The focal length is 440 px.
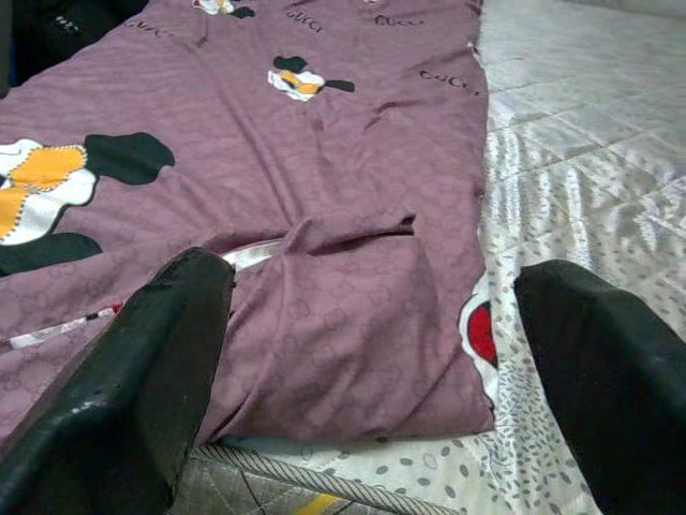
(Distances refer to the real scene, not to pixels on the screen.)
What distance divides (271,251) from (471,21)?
30.61 inches

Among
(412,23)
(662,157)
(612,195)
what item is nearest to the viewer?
(612,195)

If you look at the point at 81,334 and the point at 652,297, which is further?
the point at 652,297

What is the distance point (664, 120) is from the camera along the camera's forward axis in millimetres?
707

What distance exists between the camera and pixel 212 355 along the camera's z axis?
87 millimetres

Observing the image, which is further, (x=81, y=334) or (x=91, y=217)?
(x=91, y=217)

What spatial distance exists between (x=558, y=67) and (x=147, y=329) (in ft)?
3.106

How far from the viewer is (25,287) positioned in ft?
0.876

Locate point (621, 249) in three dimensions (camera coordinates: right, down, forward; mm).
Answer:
(299, -4, 469)

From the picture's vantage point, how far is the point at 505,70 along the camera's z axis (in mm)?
789

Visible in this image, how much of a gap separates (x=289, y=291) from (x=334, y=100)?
395 mm

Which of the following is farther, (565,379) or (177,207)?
(177,207)

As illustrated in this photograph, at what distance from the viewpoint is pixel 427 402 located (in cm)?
29.5

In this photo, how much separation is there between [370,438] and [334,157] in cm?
32.1

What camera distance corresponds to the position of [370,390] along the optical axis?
281 mm

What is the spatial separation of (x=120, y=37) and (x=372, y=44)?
0.410 meters

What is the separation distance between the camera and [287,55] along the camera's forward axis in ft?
2.294

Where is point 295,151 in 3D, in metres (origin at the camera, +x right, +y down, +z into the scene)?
(-0.054, -0.116, 0.504)

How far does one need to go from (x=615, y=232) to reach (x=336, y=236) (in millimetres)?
356

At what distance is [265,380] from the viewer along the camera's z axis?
0.851 ft

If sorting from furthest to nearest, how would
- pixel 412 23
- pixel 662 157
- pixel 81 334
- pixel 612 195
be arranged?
pixel 412 23 > pixel 662 157 > pixel 612 195 > pixel 81 334

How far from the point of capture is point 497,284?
41.7 centimetres

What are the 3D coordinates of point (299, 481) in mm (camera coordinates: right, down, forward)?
(-27, 147, 283)
